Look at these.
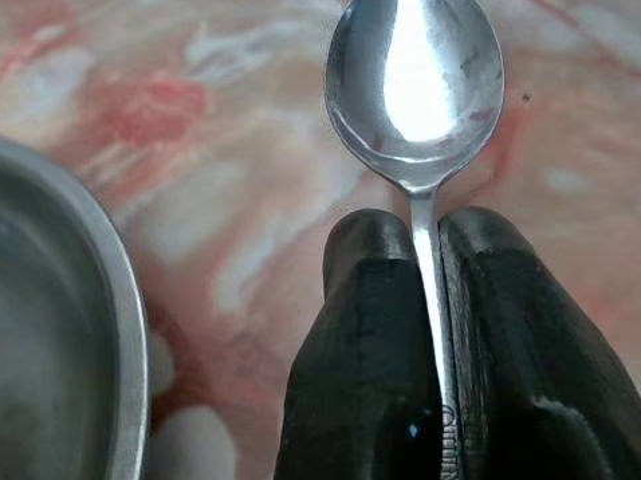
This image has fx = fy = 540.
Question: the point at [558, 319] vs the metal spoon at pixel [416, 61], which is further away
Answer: metal spoon at pixel [416, 61]

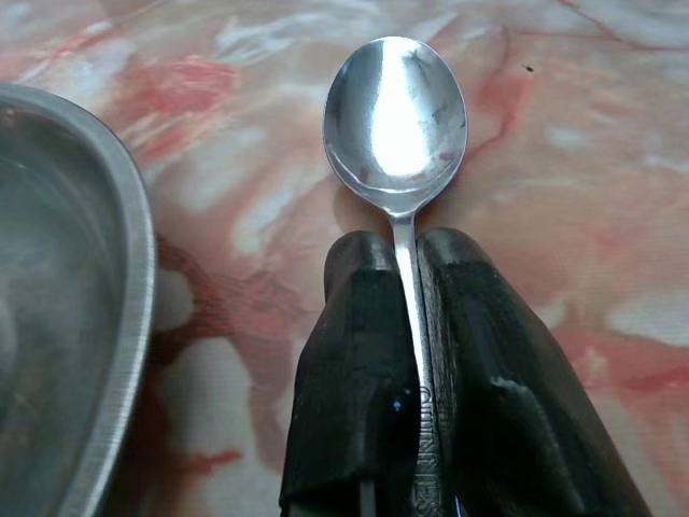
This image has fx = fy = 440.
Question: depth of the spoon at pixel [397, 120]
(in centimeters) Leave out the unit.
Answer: 13.0

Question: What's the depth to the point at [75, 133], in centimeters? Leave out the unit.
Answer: 10.9

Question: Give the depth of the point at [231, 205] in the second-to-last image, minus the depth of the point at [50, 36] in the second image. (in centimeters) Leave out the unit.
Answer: -5.0

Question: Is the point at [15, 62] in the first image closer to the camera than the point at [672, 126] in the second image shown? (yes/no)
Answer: No

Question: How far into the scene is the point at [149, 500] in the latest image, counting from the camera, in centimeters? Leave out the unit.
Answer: 8.7

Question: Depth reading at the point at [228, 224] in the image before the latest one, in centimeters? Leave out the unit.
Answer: 16.6

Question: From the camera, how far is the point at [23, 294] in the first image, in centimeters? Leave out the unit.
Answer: 15.0

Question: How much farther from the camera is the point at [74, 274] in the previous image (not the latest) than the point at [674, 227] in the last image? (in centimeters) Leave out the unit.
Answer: 2.4

